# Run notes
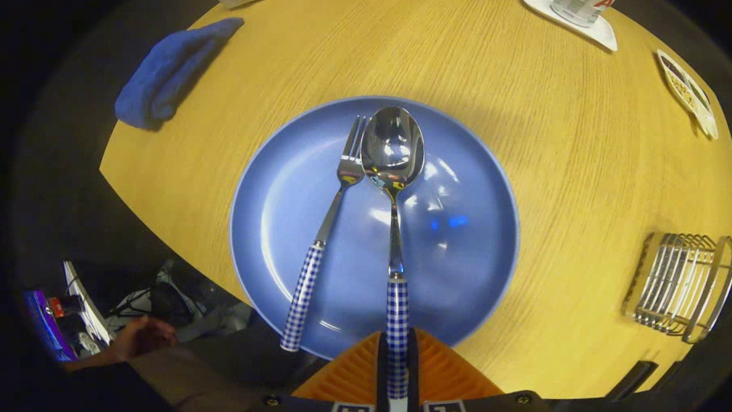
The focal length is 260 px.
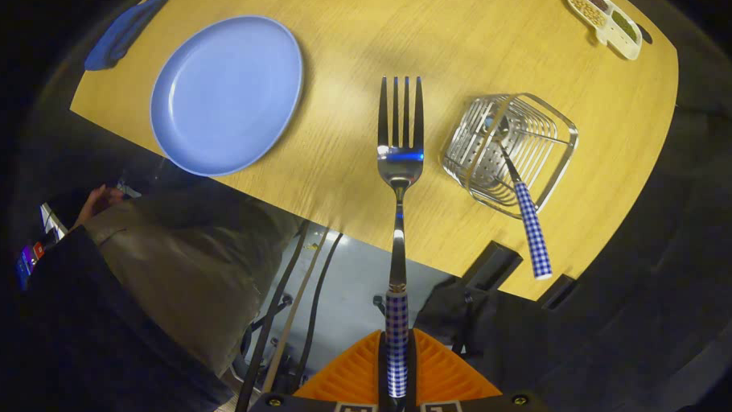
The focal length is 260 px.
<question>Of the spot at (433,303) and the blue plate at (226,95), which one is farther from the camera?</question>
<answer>spot at (433,303)</answer>
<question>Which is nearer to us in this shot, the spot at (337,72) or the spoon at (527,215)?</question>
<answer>spoon at (527,215)</answer>
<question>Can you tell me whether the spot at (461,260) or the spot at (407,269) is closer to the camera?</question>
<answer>spot at (461,260)</answer>
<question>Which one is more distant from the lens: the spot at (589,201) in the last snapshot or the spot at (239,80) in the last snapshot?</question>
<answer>spot at (589,201) in the last snapshot</answer>
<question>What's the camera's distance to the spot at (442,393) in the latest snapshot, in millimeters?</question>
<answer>66</answer>
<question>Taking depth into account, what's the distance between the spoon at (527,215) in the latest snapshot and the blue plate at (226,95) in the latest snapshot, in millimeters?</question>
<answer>339</answer>
